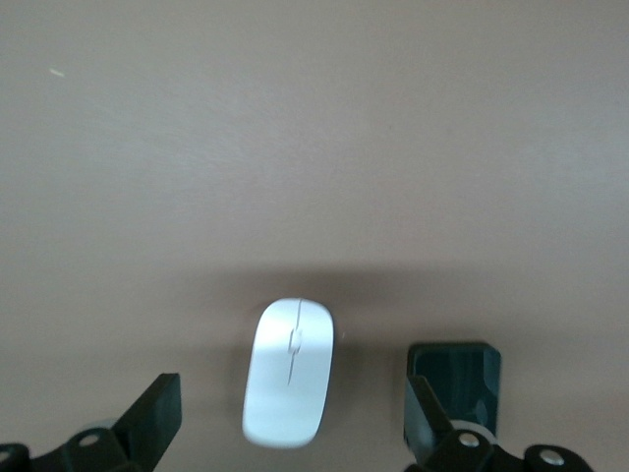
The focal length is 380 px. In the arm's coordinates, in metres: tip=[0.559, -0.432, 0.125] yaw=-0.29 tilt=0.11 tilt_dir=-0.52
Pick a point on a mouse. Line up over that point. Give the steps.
Mouse: pixel (293, 341)
Going straight down, the gripper lands at: (286, 305)
Offset right in the image ≈ 0.003 m
Offset up in the image ≈ -0.025 m
Image right, in the arm's axes = (cos(yaw), sin(yaw)) = (cos(-0.29), sin(-0.29)) = (0.958, -0.286)
Image up, in the arm's axes = (-sin(yaw), cos(yaw)) = (0.286, 0.958)
Move = offset right × image right + offset up × image up = 0.003 × (0.958, -0.286) + (-0.025) × (0.286, 0.958) = (-0.004, -0.025) m
New position = tip + move = (0.559, -0.432) + (-0.004, -0.025) = (0.555, -0.457) m
Distance to move = √((-0.004)² + (-0.025)²) = 0.025 m
Already lined up (within 0.02 m)? 0.025 ≥ 0.02, so no
